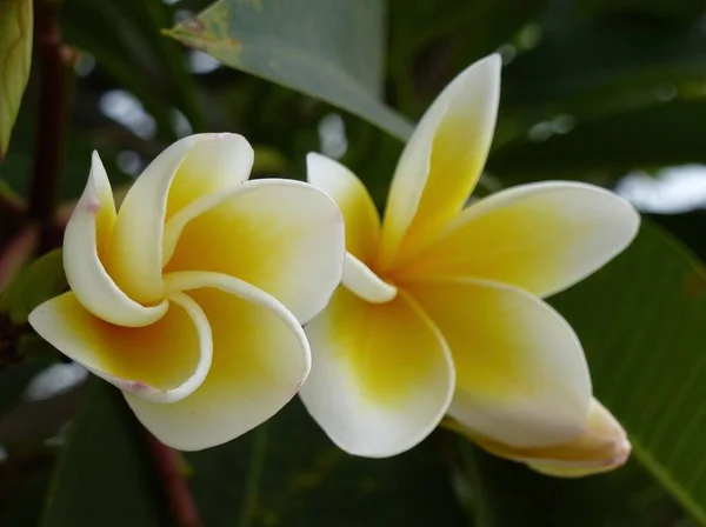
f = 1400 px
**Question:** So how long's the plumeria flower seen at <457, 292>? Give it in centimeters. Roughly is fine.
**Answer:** 7

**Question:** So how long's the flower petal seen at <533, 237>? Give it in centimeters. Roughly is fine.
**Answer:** 5

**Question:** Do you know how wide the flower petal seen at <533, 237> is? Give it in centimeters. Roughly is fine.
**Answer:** 2

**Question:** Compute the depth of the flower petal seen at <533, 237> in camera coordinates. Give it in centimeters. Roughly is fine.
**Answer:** 26

